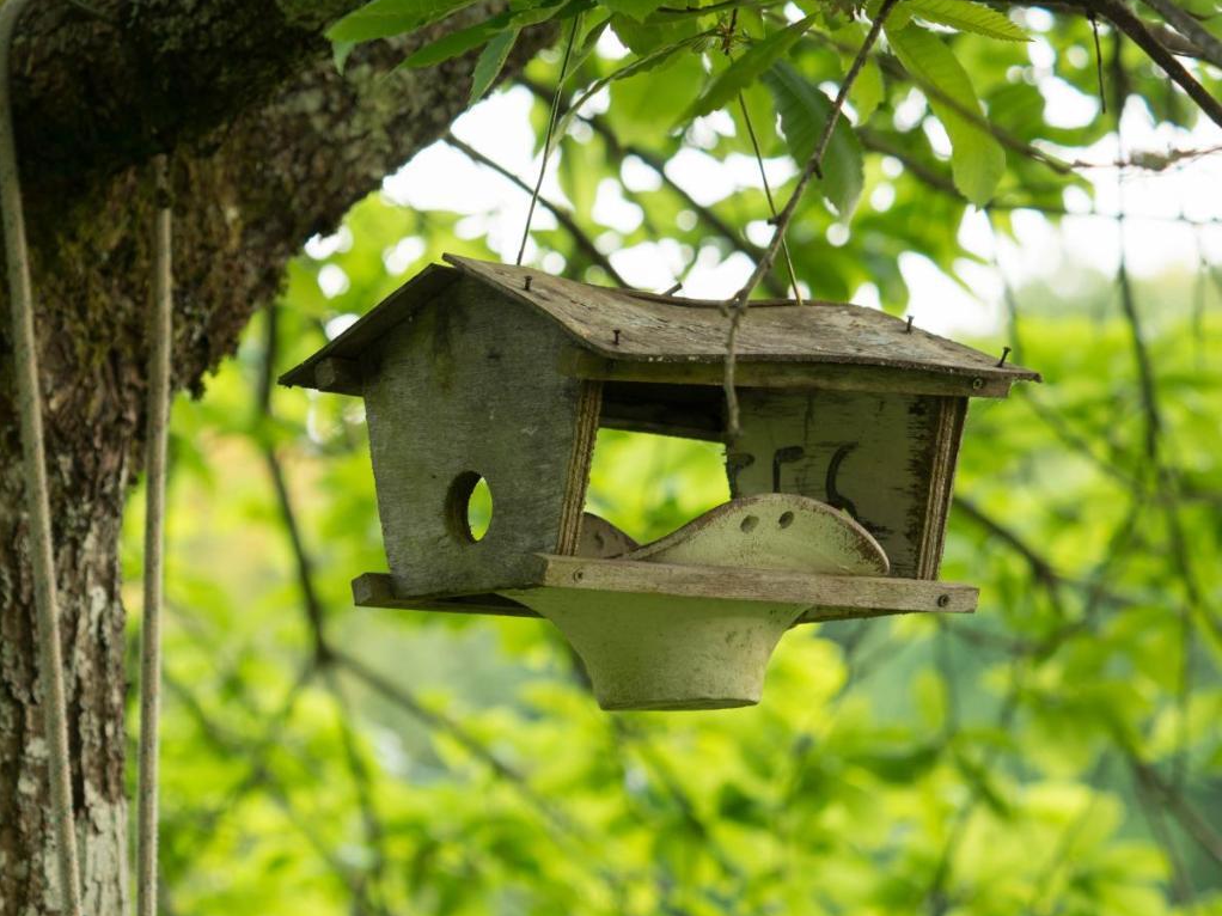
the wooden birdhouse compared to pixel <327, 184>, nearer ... the wooden birdhouse
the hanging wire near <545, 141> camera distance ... 96.9 centimetres
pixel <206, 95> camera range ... 113.1 centimetres
